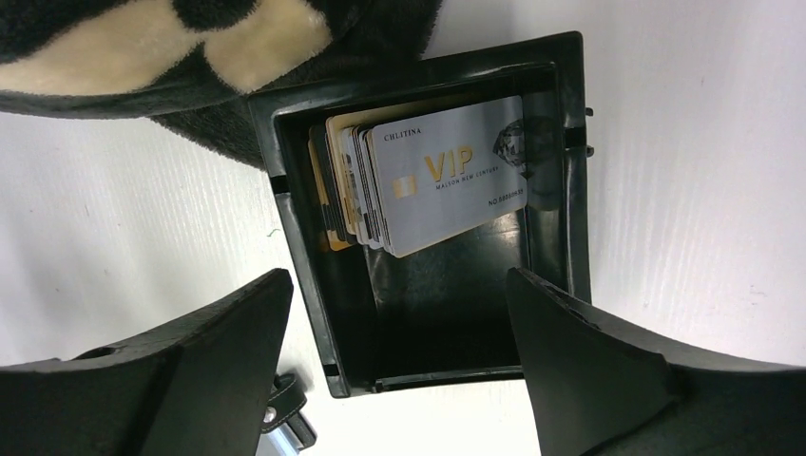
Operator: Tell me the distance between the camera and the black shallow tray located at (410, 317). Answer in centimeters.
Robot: 26.5
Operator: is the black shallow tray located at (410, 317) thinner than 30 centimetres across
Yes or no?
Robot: yes
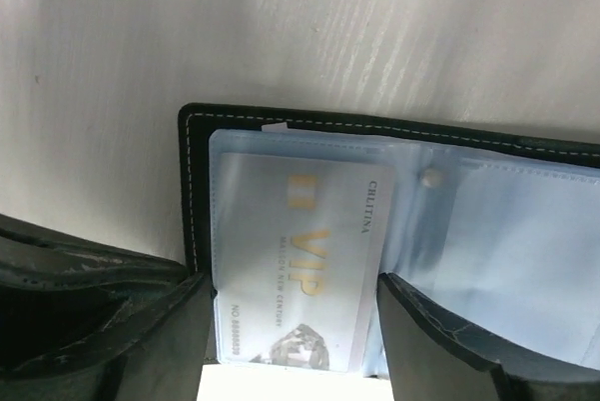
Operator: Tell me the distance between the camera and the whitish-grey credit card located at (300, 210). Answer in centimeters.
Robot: 14.0
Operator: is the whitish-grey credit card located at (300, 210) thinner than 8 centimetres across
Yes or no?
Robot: yes
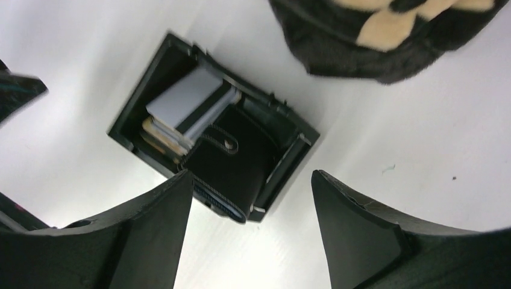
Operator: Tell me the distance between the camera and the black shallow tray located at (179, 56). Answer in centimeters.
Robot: 26.5
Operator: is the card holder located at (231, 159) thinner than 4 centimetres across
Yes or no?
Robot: no
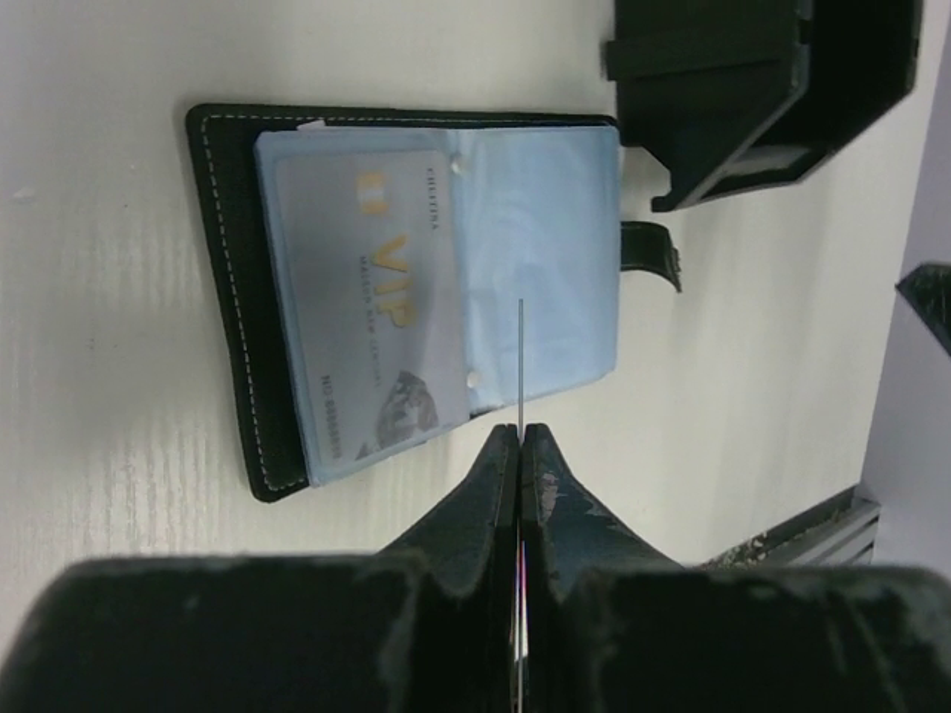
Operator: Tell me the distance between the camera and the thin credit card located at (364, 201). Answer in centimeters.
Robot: 17.5
